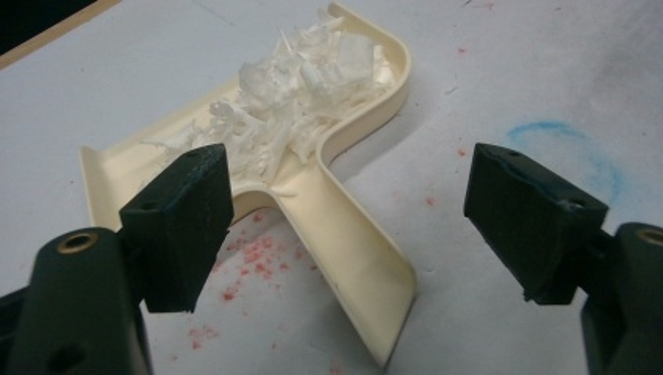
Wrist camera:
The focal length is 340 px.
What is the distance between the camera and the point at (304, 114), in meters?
0.154
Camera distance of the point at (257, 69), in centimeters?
16.0
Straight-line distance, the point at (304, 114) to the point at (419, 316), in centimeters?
9.7
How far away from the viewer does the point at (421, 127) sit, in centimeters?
16.4
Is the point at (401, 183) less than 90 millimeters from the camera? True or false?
False
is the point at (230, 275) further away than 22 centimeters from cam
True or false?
False
